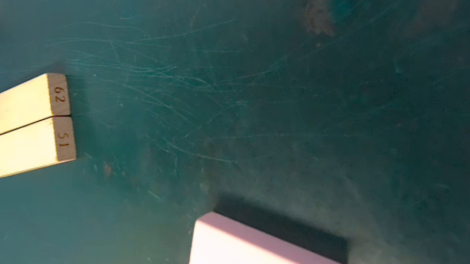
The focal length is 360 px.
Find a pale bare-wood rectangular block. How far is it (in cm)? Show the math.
Pixel: (32, 101)
Endpoints: (18, 85), (29, 124)
Span in pixels = √((29 − 18)² + (124 − 85)²) = 41 px
True span ≈ 2.4 cm
Depth = focal length × true span / span in pixels = 360 × 2.4 / 41 = 21.1 cm
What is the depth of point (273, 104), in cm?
15.5
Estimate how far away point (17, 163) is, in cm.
22.6
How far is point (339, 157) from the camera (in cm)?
14.0
